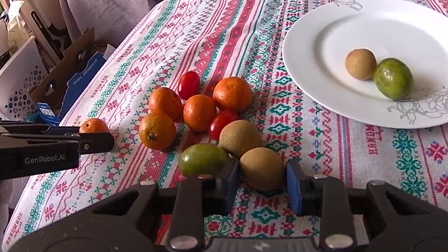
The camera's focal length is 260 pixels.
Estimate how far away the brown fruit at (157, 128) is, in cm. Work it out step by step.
True size ≈ 3.0 cm
Opposite edges: (157, 112), (157, 150)
Size in the image = 150 - 112 = 38 px
Depth = focal length × true size / size in the image = 260 × 3.0 / 38 = 20.5 cm
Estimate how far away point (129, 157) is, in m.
0.21
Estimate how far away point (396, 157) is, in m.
0.16
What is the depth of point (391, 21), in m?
0.27
